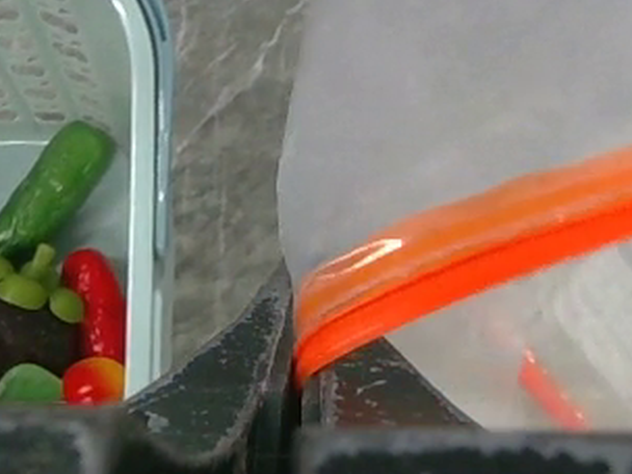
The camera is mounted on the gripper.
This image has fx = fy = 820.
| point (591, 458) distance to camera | 0.03 m. |
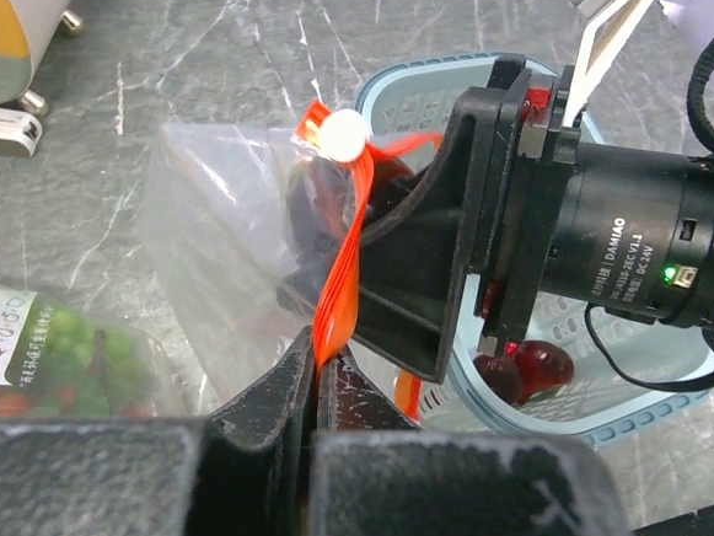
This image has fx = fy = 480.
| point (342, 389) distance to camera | 0.11 m. |
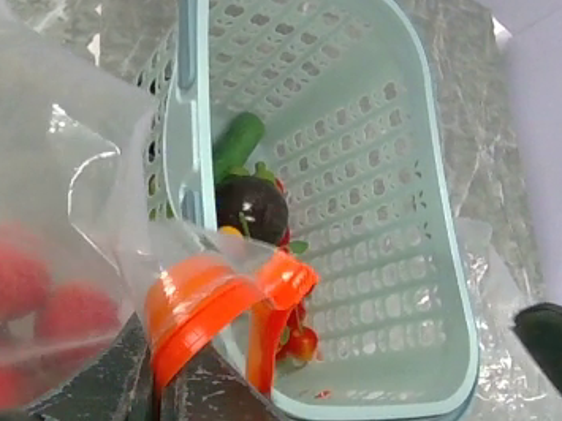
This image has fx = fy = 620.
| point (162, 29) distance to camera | 0.54 m. |
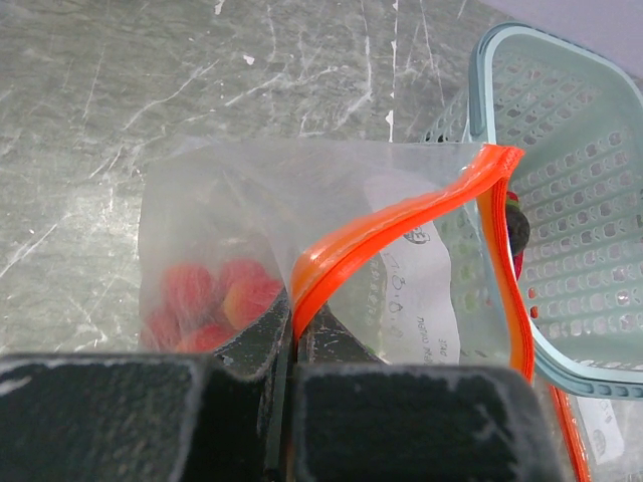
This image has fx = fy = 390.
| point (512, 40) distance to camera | 0.32 m. |
